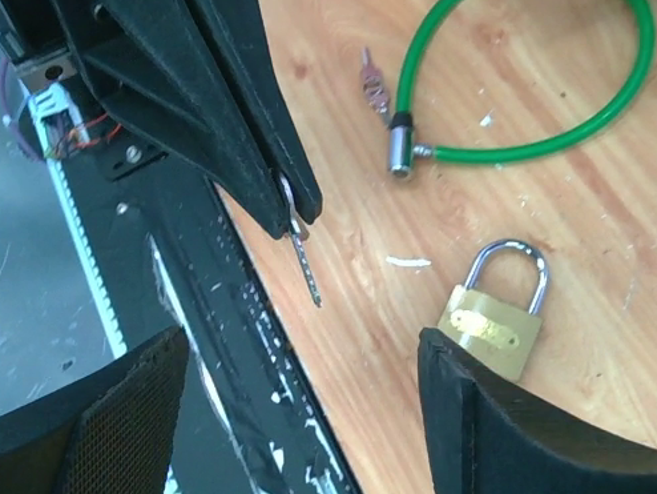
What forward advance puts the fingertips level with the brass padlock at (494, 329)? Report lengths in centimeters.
14.6
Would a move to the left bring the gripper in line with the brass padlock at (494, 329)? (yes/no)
no
